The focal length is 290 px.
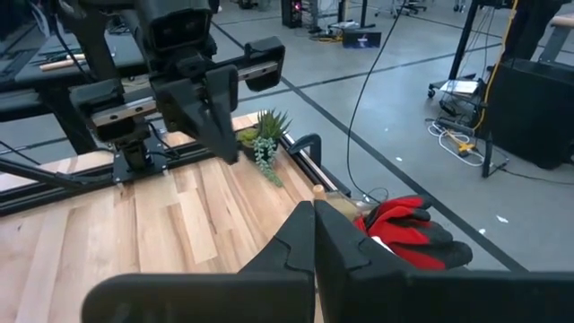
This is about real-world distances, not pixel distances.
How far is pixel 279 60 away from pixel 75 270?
0.529 meters

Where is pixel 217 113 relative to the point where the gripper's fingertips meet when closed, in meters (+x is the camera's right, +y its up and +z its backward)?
(-0.066, 0.060, -0.133)

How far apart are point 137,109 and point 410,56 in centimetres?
433.6

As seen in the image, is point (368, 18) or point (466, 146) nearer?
point (466, 146)

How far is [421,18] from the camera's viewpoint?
18.116ft

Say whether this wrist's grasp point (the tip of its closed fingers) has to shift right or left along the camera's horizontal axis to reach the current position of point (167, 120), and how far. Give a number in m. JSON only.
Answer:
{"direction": "left", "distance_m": 0.112}

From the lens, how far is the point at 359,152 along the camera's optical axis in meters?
2.240

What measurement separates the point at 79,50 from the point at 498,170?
2475 millimetres

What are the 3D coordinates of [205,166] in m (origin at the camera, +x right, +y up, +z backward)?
(-0.202, -0.009, -0.750)

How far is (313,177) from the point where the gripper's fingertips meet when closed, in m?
0.584

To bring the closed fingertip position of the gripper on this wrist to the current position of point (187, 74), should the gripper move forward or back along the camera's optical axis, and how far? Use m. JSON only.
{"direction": "forward", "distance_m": 0.136}

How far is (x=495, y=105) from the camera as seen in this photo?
206.4 centimetres

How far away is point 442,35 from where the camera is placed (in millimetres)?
4561

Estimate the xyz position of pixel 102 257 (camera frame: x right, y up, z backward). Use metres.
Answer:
(-0.341, -0.178, -0.540)

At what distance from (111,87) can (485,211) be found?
202.3cm

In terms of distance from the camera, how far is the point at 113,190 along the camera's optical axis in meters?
0.690

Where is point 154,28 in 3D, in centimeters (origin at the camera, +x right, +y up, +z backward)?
(-9.6, 10.0, -21.3)

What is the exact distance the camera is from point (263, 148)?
70.1 cm

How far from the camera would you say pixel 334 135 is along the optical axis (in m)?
2.468

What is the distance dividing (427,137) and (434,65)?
1.720 meters

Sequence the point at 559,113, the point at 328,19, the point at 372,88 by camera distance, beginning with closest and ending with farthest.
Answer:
the point at 559,113 < the point at 372,88 < the point at 328,19

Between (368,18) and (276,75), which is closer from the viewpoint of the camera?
(276,75)

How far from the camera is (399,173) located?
2.021m

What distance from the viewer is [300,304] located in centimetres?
3.5

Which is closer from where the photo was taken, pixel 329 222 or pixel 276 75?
pixel 329 222

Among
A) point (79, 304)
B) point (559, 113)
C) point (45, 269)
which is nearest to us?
point (79, 304)

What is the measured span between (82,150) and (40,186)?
49.0 cm
